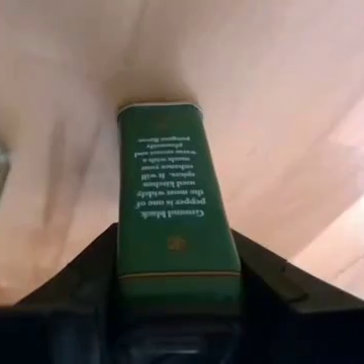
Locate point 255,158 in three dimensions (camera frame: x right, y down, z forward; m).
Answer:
(0.031, -0.010, 0.147)

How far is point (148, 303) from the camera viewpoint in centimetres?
6.8

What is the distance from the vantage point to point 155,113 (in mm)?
111

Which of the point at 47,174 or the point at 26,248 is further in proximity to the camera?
the point at 26,248

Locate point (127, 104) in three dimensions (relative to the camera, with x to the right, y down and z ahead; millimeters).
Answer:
(-20, -29, 119)

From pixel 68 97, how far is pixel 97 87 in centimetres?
1.1

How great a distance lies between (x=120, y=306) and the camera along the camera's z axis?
7.0 cm

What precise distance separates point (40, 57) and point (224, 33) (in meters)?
0.061

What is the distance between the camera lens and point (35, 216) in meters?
0.148

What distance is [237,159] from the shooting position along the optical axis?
146mm

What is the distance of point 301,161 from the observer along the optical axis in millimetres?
154

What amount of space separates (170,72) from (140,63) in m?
0.011

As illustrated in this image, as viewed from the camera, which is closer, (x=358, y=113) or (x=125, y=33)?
(x=125, y=33)

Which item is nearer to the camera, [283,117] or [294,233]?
[283,117]

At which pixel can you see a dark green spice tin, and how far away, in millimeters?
[175,192], 87 millimeters

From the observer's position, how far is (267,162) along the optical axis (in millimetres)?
150

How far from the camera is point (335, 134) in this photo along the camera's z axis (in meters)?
0.147
